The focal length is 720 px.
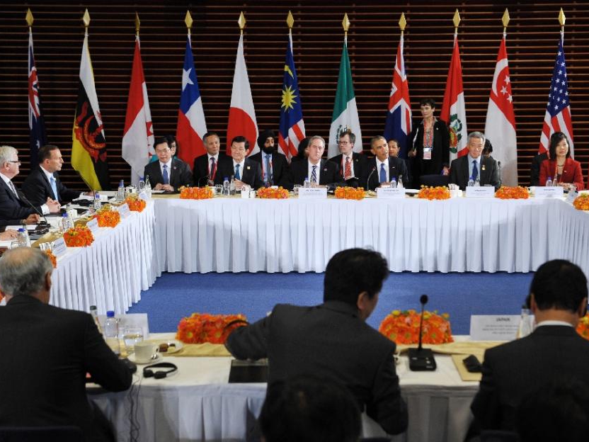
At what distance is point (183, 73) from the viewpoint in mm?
8746

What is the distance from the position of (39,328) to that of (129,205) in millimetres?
3893

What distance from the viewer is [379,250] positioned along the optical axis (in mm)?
6523

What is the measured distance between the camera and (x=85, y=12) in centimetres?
820

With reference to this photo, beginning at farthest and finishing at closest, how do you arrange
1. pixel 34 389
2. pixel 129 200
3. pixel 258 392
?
pixel 129 200
pixel 258 392
pixel 34 389

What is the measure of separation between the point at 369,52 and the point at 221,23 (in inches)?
73.7

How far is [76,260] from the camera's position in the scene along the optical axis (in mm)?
4643

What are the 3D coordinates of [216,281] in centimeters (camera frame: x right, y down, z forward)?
(-70, 54, 645)

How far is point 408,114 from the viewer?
859 cm

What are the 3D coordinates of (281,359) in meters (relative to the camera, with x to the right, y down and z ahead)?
(-0.04, 0.42, 2.19)

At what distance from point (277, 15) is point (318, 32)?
547mm

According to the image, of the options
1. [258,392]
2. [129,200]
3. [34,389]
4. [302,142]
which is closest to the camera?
[34,389]

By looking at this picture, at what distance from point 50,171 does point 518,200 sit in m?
4.27

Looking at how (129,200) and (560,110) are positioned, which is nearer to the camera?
(129,200)

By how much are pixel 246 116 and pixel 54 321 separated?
258 inches

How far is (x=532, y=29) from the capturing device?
886 cm

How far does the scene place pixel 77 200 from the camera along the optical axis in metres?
6.79

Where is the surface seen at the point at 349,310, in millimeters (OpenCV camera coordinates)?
(166, 271, 2187)

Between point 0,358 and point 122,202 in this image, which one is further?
point 122,202

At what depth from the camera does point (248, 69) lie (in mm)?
9034

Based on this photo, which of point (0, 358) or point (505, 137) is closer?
point (0, 358)

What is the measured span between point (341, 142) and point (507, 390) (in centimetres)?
549

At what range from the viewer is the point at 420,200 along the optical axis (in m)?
6.51
